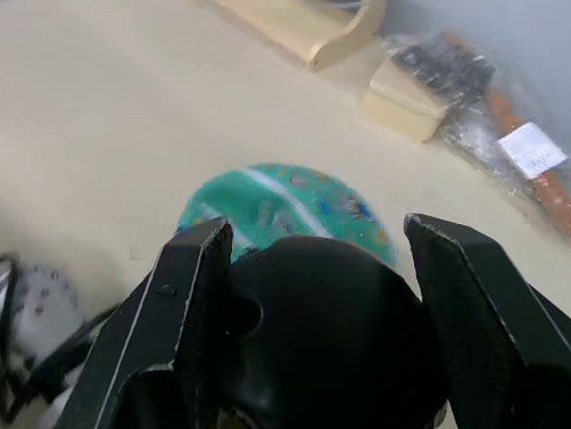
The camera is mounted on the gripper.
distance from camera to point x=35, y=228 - 16.4 in
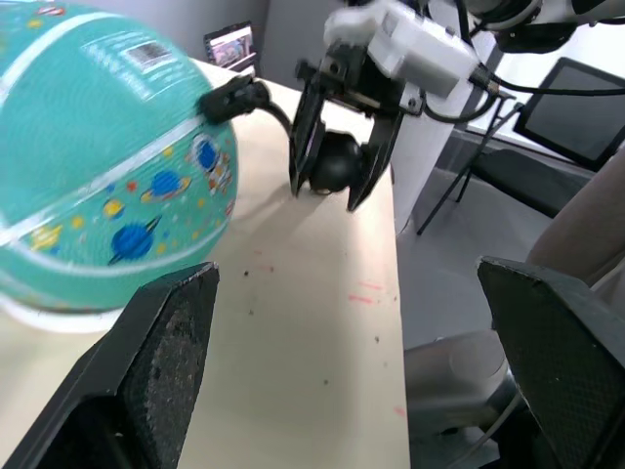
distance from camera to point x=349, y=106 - 11.9 in
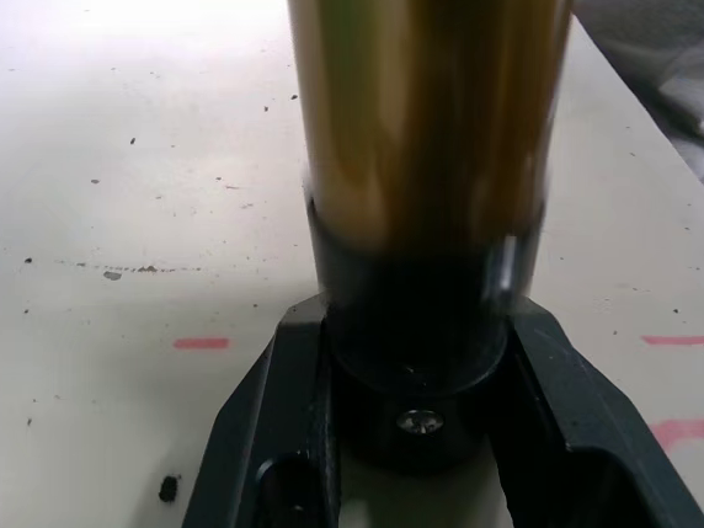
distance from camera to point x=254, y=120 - 6.4 in
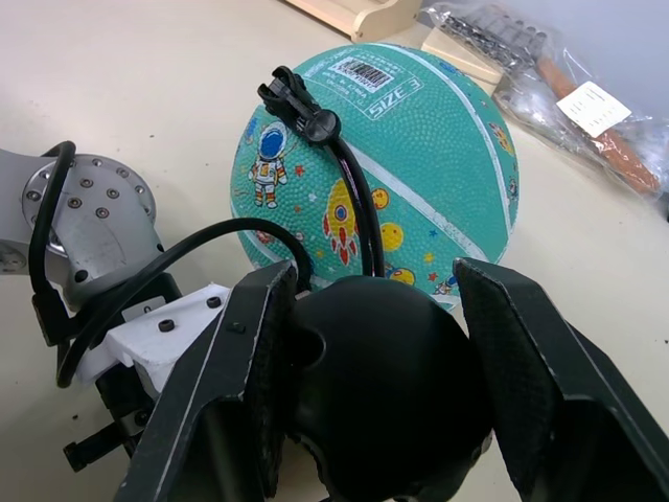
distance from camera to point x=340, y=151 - 6.4 in
